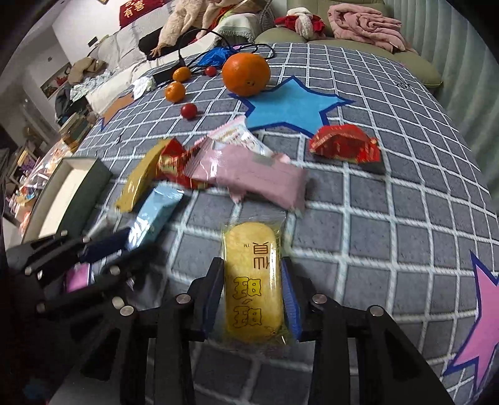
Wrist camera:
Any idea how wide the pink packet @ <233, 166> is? around 29 mm
